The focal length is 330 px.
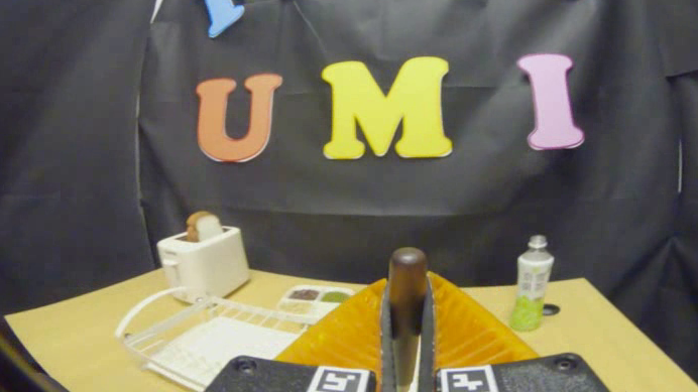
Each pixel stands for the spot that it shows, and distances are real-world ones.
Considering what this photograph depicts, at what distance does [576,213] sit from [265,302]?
0.850 metres

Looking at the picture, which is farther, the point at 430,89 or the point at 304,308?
the point at 430,89

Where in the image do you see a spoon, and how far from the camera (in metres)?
(409, 274), 0.118 metres

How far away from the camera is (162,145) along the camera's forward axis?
3.278ft

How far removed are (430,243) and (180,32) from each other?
47.38 inches

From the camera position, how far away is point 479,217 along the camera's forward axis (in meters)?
0.824

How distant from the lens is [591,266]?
2.442ft

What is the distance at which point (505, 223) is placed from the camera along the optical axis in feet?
2.650

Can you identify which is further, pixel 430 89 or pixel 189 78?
pixel 189 78

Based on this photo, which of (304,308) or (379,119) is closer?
(304,308)

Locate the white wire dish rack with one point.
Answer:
(198, 344)

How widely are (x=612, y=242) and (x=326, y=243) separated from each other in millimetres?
850

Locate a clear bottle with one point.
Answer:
[532,283]

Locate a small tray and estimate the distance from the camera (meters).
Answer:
[318, 298], 0.711 meters

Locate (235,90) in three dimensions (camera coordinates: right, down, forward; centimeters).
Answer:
(-37.5, -36.5, 94.0)

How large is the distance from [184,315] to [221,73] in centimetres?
84.5

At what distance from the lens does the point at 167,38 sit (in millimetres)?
939

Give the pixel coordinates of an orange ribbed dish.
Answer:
[469, 335]

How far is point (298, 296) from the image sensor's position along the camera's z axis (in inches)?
28.42

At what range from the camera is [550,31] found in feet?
2.232

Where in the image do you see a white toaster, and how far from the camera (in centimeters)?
(204, 262), 62.7 centimeters

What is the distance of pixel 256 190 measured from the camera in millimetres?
969

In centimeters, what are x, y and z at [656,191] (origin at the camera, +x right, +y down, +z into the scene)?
(88.0, 3.4, 63.2)
